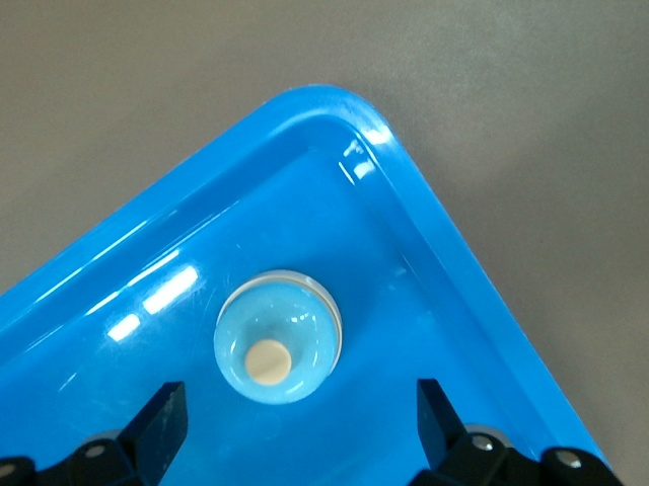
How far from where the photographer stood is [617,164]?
197 mm

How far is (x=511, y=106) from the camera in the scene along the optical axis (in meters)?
0.195

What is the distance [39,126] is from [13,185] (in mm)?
35

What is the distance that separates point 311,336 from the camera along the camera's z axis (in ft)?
0.573

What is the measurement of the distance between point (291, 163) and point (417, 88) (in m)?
0.073

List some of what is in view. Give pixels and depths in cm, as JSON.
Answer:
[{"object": "bell", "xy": [277, 342], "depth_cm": 16.5}]

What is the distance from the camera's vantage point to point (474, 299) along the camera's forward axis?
173 mm

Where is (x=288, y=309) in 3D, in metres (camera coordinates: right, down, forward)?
(-0.017, 0.029, 0.175)

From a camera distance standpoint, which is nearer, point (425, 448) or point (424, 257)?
point (425, 448)

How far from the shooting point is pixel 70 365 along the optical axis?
0.212m

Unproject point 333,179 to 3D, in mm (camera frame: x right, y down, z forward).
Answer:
(3, -33, 199)

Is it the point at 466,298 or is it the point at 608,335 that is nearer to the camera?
the point at 466,298

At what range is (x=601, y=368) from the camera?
20.9 centimetres

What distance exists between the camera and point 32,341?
0.677 feet

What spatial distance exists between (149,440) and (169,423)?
0.015m

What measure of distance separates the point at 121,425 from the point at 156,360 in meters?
0.044

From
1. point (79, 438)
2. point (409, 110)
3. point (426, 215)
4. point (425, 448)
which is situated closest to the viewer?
point (425, 448)

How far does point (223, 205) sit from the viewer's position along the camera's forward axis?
19.7 cm
